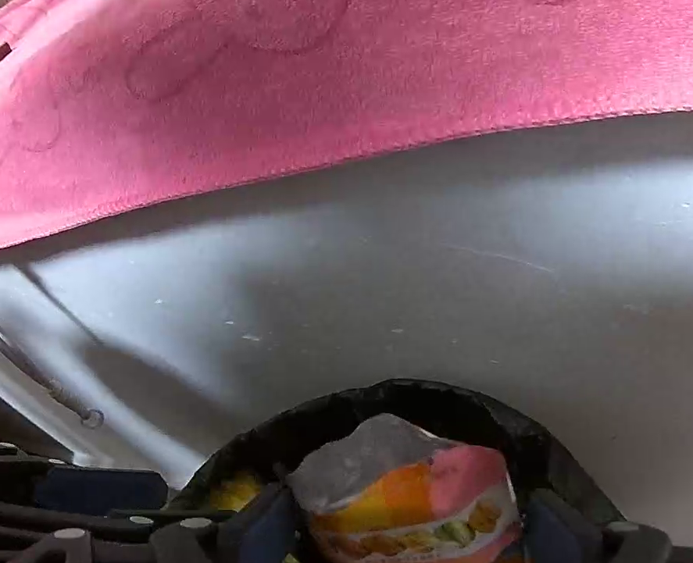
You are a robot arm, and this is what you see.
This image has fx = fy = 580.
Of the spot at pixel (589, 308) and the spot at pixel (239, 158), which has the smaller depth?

spot at pixel (239, 158)

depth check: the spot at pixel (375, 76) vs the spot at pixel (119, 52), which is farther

spot at pixel (119, 52)

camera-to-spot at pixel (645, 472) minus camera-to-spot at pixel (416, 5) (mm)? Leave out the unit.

203

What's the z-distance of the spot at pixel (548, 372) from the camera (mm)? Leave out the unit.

298

